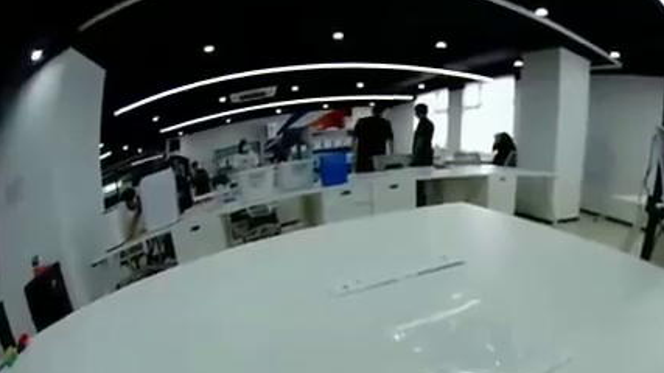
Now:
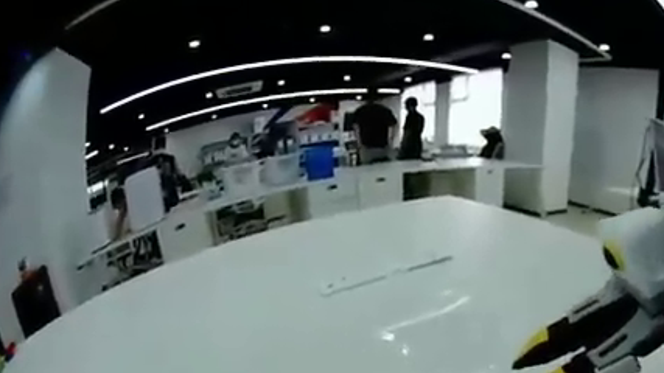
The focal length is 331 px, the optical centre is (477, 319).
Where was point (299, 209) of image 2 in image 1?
[312, 213]
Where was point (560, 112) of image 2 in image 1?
[572, 120]
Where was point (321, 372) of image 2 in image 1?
[334, 367]
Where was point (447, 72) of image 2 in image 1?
[460, 79]
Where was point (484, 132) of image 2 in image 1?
[496, 140]
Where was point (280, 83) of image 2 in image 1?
[294, 88]
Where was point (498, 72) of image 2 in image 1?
[510, 79]
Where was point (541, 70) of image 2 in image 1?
[554, 78]
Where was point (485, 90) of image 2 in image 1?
[498, 98]
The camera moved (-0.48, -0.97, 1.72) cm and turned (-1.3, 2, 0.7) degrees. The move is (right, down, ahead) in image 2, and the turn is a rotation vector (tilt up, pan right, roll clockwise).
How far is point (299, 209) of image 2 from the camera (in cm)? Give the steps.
In image 1: (312, 213)
Lens distortion: too large to triangulate
Depth ≈ 230.9 cm
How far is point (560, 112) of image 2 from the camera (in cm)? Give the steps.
In image 1: (572, 120)
Lens distortion: too large to triangulate
Depth ≈ 383.2 cm
